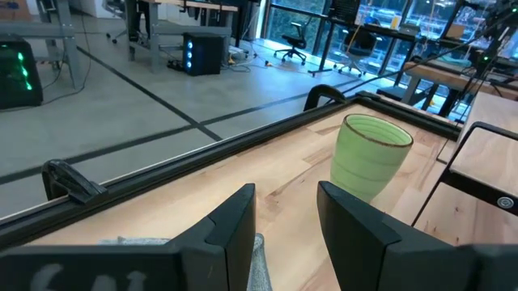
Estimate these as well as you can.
Prompt: If you kept only the pixel columns with index above width / 2, would the green mug still be visible?
Response: yes

Prompt: Hooking the green mug and towing it rightward across the picture would take it which way, away from the centre or toward the centre?
Response: away from the centre

